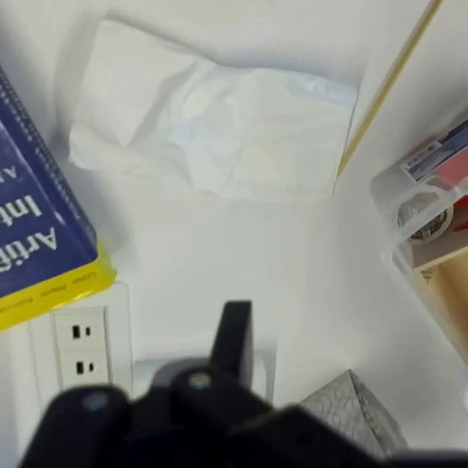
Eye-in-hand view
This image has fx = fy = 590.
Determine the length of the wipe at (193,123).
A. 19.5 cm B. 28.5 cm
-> A
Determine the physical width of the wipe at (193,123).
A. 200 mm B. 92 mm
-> B
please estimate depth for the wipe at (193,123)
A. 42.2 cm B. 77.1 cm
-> A
